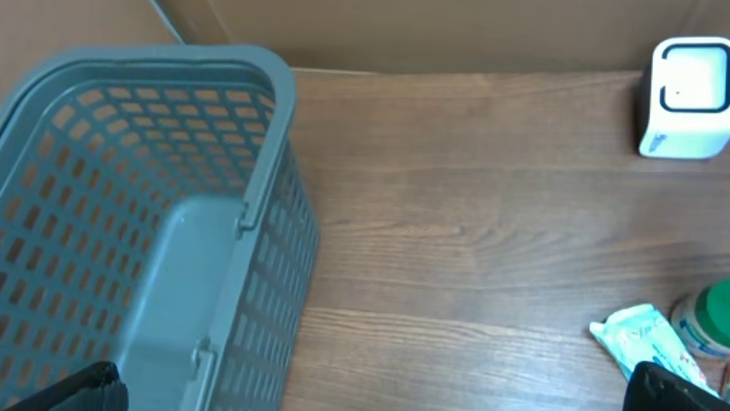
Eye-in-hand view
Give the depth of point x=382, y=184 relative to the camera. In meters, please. That's 0.655 m.
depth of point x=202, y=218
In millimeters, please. Looks like 665 mm.
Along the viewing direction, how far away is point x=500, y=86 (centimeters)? Looks like 69.4 cm.
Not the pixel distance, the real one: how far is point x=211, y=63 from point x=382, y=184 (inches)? I get 11.9 in.
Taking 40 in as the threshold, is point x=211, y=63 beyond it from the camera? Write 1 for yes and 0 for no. 0
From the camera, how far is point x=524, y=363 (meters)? Looks like 0.518 m.
